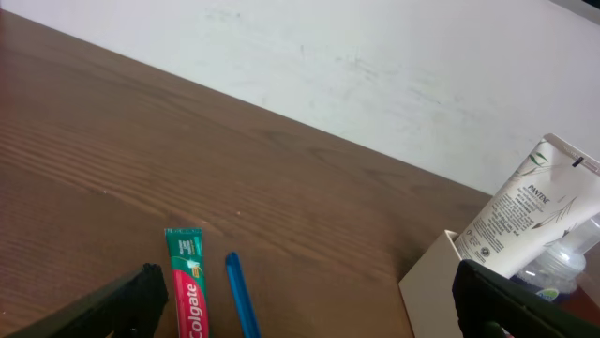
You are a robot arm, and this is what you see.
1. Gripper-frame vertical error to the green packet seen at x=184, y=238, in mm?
Down 102 millimetres
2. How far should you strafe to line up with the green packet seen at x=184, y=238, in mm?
Left 108 millimetres
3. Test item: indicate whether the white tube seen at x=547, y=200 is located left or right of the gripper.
Right
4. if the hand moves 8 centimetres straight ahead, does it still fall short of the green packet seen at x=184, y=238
Yep
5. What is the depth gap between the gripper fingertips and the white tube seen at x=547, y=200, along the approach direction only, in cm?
Around 12.6 centimetres
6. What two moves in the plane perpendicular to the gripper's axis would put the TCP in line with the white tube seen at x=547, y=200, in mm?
Right 185 millimetres; down 50 millimetres
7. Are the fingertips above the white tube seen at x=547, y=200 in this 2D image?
Nope
